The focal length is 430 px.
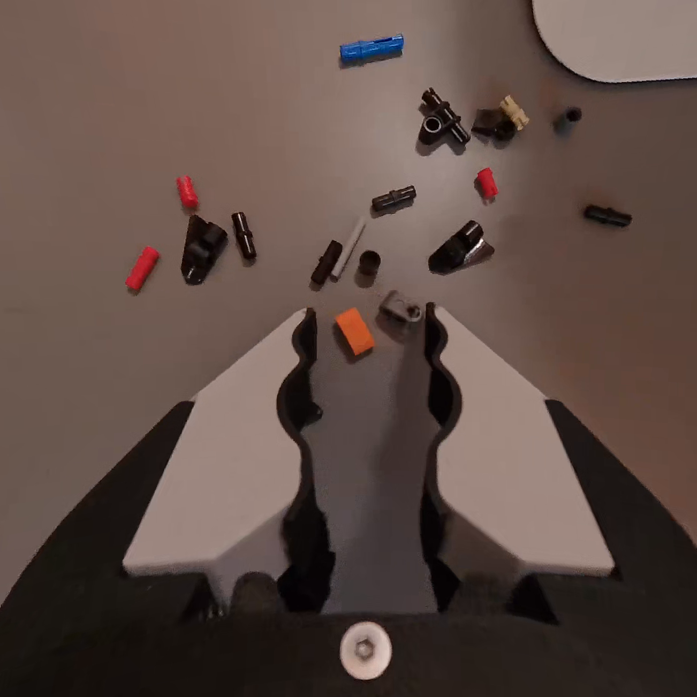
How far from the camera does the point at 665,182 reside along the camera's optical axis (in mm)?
162

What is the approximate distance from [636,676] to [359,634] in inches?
1.30

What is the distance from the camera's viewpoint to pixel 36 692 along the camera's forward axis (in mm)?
51

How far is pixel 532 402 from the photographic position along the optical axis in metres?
0.091

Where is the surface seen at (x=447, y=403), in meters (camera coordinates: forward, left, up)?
(0.099, -0.024, -0.013)

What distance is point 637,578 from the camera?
5.8 cm

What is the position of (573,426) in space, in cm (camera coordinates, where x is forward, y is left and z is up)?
(8.4, -4.6, -1.6)

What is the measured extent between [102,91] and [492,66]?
14.6cm

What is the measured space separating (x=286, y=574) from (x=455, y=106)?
18.3cm

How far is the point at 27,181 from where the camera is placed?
0.162 metres

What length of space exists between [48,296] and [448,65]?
0.170 meters

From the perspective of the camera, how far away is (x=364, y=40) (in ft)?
0.545

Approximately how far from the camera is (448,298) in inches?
6.25

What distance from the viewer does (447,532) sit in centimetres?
7.0

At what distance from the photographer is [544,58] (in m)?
0.165

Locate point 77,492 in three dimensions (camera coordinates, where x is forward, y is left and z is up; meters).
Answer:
(0.153, 0.091, -0.050)

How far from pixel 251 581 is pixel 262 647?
0.035 ft
